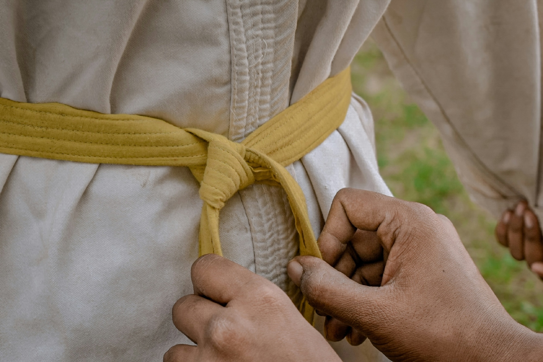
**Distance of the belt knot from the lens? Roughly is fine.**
Roughly 41 cm.

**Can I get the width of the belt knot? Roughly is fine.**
Roughly 3 cm.

